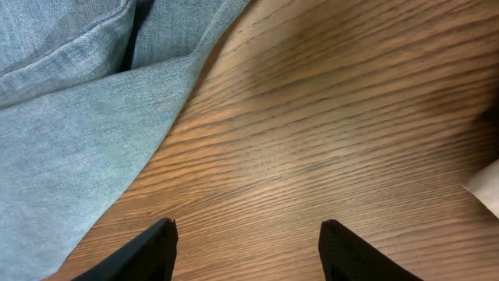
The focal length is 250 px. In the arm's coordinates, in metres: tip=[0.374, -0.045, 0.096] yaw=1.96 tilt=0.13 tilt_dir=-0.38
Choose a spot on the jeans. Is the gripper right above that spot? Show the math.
Jeans: at (103, 58)
Going straight down, the gripper lands at: (261, 117)
Offset right in the image: about -0.107 m
Offset up in the image: about 0.040 m
Image right, in the arm's axes = (cos(yaw), sin(yaw)) = (cos(1.96), sin(1.96)) = (-0.379, 0.925)
Image up, in the arm's axes = (-sin(yaw), cos(yaw)) = (-0.925, -0.379)
Move = offset right * image right + offset up * image up = -0.107 * (-0.379, 0.925) + 0.040 * (-0.925, -0.379) = (0.004, -0.114) m
New position = tip + move = (0.374, -0.045) + (0.004, -0.114) = (0.378, -0.159) m
Length of the move = sqrt(0.004^2 + (-0.114)^2) = 0.114 m
Lined up (within 0.02 m)? 0.114 >= 0.02, so no
